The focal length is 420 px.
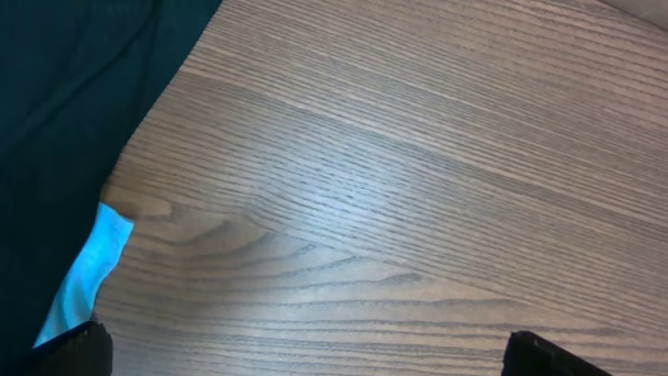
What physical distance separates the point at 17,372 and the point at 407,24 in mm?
314

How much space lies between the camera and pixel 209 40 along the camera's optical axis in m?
0.281

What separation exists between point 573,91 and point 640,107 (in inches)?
2.66

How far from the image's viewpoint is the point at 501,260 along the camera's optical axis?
0.330 meters

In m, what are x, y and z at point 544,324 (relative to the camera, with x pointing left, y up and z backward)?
(-0.169, -0.110, -0.338)

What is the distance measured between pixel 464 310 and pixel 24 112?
1.074 feet

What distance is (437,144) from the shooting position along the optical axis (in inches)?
12.59

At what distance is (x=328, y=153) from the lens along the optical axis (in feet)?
0.982

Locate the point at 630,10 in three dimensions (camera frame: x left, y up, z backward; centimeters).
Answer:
(-24.7, 14.8, -36.2)

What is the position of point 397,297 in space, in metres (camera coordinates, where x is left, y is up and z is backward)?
(-0.046, -0.082, -0.309)

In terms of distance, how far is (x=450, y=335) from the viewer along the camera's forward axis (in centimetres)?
31.9

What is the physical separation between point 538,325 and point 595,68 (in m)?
0.216

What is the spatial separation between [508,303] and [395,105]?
0.587 feet

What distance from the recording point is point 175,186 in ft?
0.898

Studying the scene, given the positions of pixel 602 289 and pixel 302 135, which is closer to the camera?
pixel 302 135

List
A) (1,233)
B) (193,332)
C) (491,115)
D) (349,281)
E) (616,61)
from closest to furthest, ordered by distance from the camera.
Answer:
(1,233), (193,332), (349,281), (491,115), (616,61)

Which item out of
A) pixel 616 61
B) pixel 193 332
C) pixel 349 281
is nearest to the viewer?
pixel 193 332

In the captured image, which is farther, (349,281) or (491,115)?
(491,115)

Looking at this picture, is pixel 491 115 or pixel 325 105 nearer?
pixel 325 105

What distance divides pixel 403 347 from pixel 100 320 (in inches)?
8.42

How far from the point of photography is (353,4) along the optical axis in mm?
307

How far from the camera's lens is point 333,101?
0.988 feet

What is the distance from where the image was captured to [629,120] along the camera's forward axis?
36.2 centimetres
